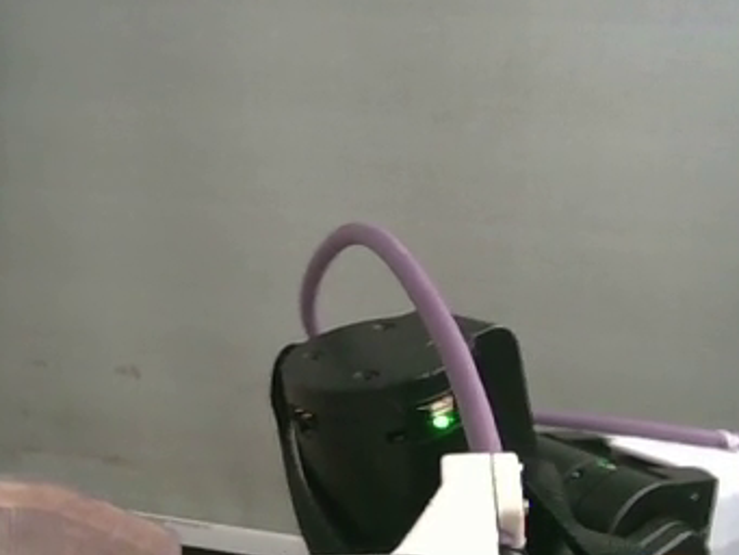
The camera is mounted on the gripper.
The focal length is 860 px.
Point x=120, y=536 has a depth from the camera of 26.7 inches.
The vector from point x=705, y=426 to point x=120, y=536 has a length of 21.1 inches.
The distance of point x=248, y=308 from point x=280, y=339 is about 1.8 inches.
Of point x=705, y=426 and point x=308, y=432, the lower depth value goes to point x=308, y=432.
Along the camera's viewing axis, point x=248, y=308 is 34.2 inches out.
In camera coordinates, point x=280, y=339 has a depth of 34.1 inches.
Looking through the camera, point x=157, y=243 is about 34.5 inches away.
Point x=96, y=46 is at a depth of 34.1 inches.
